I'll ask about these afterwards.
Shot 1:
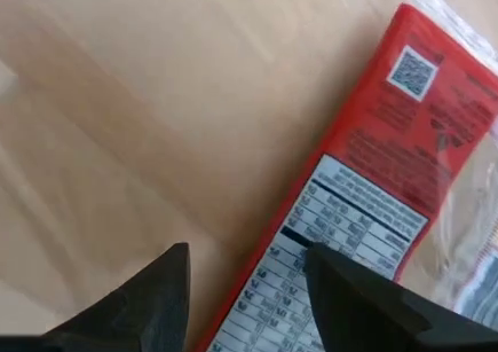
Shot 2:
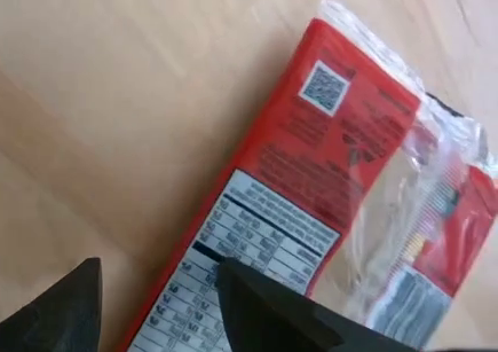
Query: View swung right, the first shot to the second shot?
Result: Yes.
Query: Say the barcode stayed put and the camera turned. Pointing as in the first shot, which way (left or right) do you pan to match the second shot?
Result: Right.
